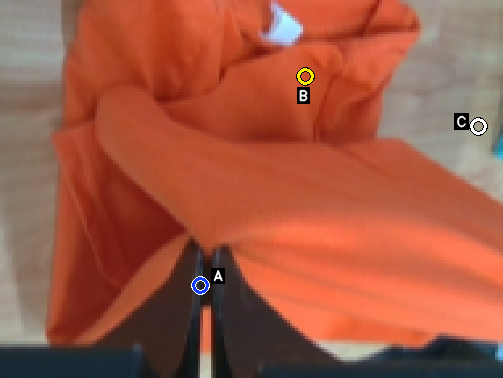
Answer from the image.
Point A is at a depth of 112 millimetres.
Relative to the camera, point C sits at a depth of 481 millimetres.
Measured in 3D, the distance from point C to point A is 435 millimetres.
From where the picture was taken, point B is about 323 millimetres away.
